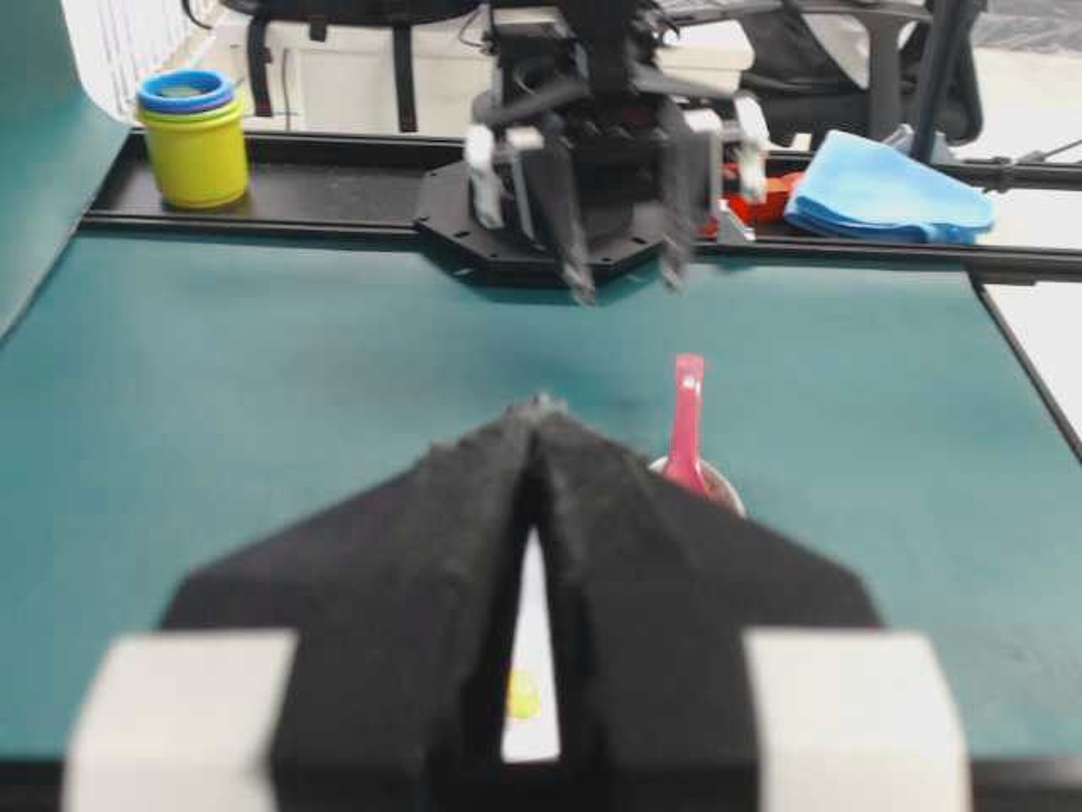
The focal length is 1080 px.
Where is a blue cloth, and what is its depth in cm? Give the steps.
Pixel: (888, 188)
Edge pixels: (802, 176), (992, 223)
Size in pixels = √((992 − 802)² + (223 − 176)²) = 196 px
True size ≈ 15.4 cm
Distance from the camera = focal length × true size ÷ size in pixels = 1080 × 15.4 ÷ 196 = 84.9 cm
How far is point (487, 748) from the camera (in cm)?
8.8
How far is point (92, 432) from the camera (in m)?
0.611
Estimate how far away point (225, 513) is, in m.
0.562
